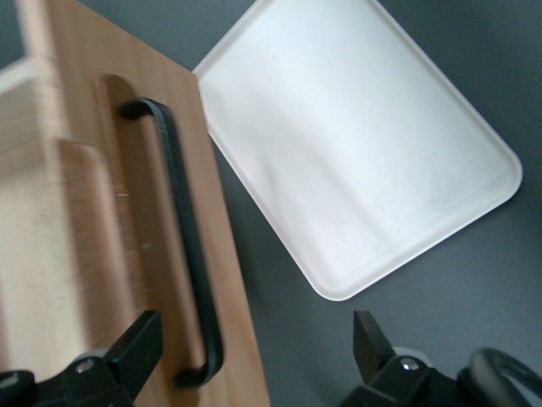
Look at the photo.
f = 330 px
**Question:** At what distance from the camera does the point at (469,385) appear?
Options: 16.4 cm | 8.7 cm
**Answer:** 8.7 cm

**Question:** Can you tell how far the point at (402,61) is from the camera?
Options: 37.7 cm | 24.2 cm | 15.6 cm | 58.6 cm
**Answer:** 37.7 cm

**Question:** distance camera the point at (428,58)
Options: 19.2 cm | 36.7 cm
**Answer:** 36.7 cm

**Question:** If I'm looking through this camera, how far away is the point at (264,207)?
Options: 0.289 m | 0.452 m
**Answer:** 0.452 m

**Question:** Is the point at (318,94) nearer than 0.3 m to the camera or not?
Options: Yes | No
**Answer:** No

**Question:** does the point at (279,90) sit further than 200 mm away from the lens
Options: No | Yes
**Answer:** Yes

